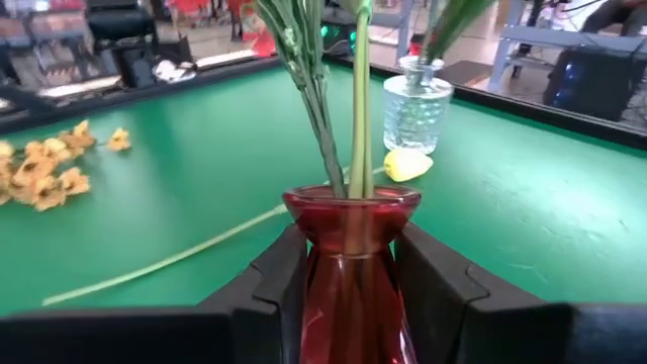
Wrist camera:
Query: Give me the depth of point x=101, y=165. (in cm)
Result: 40.6
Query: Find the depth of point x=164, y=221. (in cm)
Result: 31.5
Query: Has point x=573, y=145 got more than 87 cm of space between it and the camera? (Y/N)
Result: N
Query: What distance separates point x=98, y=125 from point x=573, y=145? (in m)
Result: 0.668
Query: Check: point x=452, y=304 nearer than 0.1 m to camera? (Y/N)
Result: Y
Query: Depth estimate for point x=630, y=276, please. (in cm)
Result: 24.6
